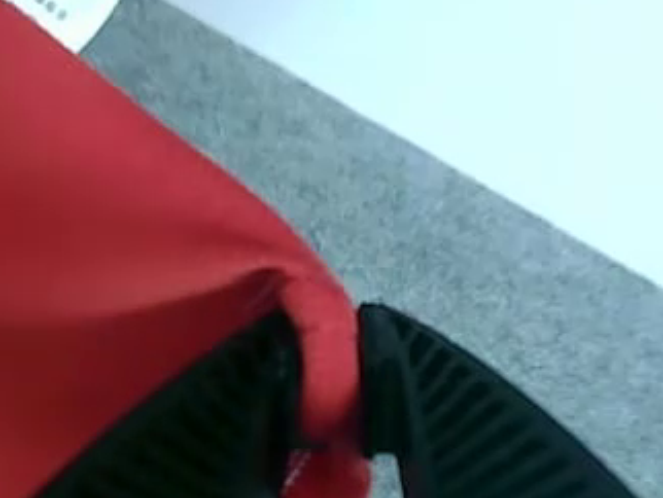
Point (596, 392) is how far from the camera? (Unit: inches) Close to 18.9 in.
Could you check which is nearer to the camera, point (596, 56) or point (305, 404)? Point (305, 404) is nearer the lens.
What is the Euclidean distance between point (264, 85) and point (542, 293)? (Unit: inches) roughly 7.7 in
